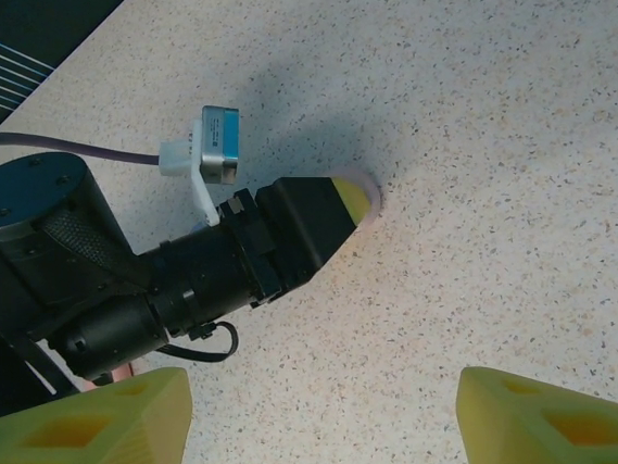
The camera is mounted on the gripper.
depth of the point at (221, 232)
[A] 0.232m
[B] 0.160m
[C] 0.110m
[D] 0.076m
[A] 0.232m

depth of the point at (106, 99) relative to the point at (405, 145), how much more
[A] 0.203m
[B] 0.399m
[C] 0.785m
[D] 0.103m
[A] 0.203m

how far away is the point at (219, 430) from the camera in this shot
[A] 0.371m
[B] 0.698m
[A] 0.371m

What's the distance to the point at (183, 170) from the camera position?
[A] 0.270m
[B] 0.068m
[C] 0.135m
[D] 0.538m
[A] 0.270m

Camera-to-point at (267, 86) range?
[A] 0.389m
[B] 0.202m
[A] 0.389m

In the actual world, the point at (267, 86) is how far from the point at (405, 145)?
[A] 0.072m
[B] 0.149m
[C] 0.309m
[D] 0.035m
[B] 0.149m

